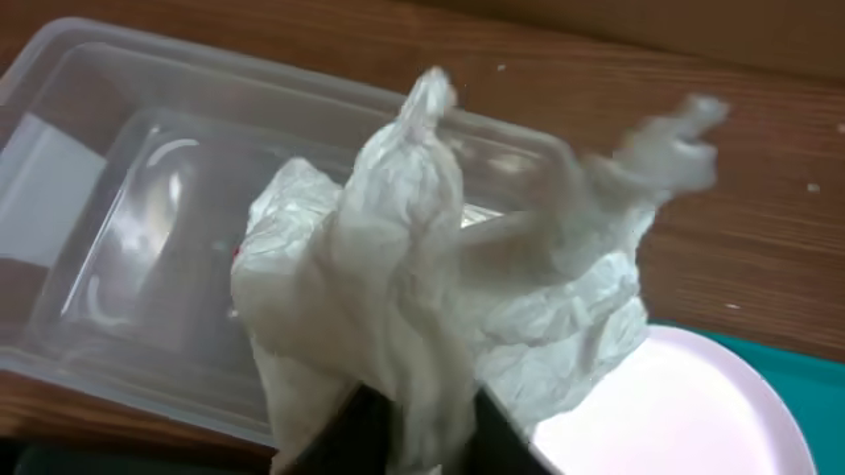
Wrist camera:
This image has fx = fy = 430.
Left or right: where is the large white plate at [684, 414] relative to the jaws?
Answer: Right.
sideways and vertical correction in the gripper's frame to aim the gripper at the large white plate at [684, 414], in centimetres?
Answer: 17.8 cm to the right / 16.2 cm down.
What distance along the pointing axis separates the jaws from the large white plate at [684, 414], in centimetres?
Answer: About 13.6 cm.
